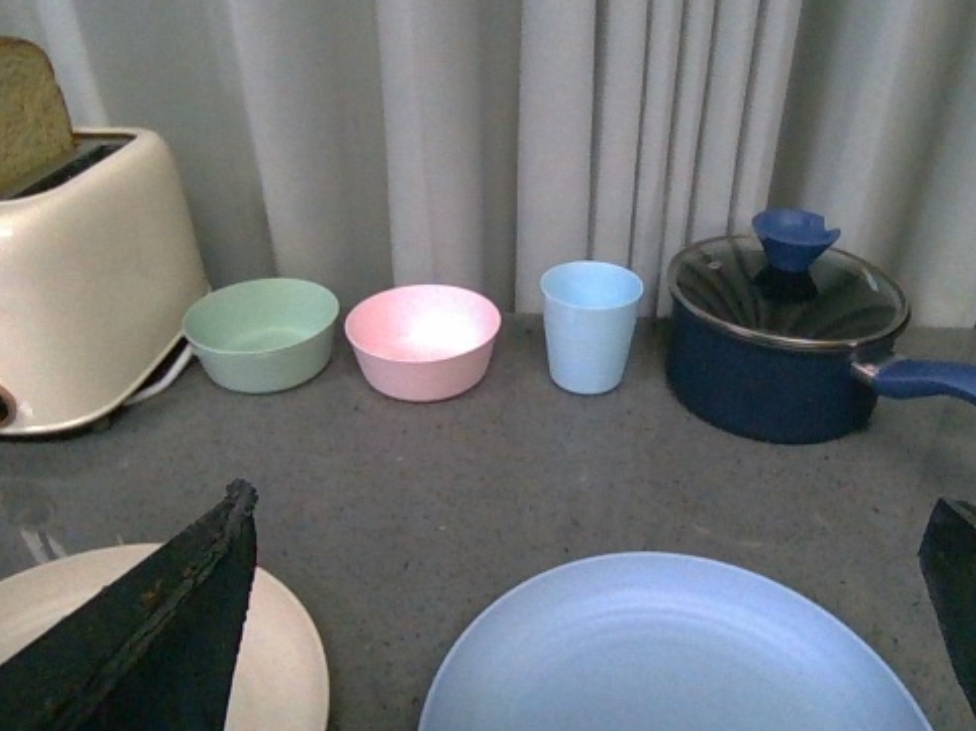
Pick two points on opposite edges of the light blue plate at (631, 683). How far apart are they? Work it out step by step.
Real size ≈ 21.2 cm
Opposite edges: (433, 684), (900, 684)
Apparent size = 900 − 433 = 467 px
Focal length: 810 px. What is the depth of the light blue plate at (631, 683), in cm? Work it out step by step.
Depth = focal length × real size / apparent size = 810 × 21.2 / 467 = 36.8 cm
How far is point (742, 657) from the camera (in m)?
0.398
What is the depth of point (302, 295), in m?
0.667
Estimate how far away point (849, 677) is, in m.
0.376
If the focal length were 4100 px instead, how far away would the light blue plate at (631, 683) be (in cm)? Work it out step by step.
Depth = focal length × real size / apparent size = 4100 × 21.2 / 467 = 186.1 cm
